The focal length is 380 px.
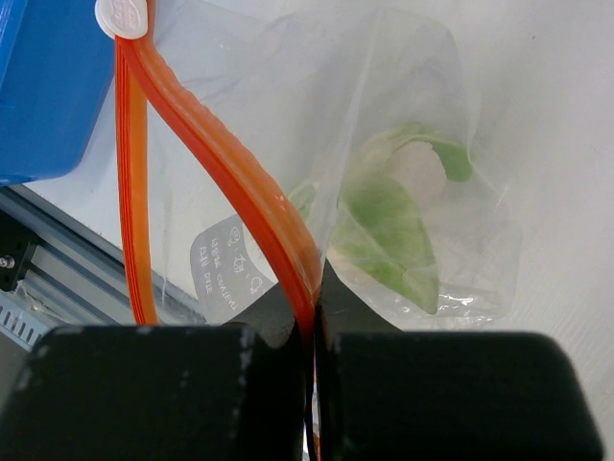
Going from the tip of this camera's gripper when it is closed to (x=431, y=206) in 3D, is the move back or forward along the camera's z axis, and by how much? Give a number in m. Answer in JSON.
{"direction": "forward", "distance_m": 0.170}

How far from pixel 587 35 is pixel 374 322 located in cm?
33.2

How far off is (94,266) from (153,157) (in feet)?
0.39

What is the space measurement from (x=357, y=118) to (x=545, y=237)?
184 millimetres

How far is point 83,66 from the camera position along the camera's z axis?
0.31 meters

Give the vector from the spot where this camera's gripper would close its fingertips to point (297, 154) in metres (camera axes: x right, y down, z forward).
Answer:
(-0.005, -0.077, 0.190)

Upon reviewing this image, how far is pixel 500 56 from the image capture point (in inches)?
11.91

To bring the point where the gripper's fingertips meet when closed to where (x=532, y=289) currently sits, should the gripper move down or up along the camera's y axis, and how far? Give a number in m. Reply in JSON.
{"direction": "down", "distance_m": 0.040}

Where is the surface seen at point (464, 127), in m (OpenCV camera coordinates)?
(0.133, -0.077, 0.311)

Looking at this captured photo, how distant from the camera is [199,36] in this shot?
34.5cm

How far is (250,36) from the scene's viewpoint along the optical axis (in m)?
0.34

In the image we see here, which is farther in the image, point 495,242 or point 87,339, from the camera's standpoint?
point 495,242

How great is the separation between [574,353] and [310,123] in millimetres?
294

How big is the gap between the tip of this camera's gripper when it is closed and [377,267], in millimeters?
168

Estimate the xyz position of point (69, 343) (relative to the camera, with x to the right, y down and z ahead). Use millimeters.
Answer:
(-21, 11, 34)

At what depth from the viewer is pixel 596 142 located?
292mm

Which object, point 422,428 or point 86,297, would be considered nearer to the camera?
point 422,428

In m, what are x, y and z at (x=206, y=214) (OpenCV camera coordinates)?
(-0.090, -0.005, 0.343)

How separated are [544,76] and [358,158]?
16.0cm

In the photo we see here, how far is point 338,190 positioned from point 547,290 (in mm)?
190

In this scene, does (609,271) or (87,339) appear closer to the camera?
(87,339)

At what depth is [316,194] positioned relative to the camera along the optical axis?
33.1 centimetres

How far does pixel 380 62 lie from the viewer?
1.054 feet

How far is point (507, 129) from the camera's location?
0.995 ft

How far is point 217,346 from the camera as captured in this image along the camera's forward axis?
34 millimetres
